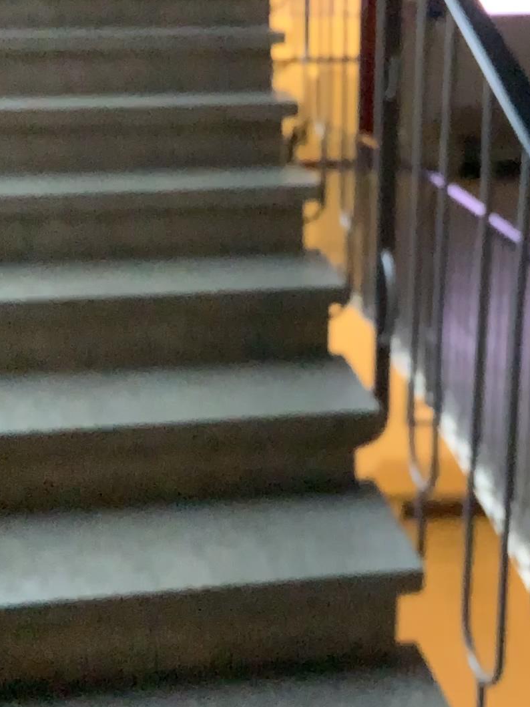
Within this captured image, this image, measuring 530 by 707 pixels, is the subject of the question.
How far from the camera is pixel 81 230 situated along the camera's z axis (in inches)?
95.2

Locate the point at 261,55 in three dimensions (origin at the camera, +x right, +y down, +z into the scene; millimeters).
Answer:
(-8, -837, 3026)

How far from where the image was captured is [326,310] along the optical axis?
2.24 metres

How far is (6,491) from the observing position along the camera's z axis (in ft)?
6.37

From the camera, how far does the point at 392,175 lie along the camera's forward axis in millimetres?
1838

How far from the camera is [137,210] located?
2.43 meters

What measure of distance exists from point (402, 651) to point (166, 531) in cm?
44

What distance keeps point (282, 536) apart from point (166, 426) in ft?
0.93

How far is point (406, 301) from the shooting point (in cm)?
184

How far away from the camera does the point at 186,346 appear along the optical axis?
7.29 feet

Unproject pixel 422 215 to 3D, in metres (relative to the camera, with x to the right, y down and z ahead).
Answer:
(0.25, -0.22, 1.75)

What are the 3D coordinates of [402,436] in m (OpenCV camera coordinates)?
(0.23, 0.14, 1.87)

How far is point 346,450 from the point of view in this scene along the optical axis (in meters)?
2.02

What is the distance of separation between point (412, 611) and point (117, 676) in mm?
487

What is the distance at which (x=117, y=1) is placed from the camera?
3.18 m
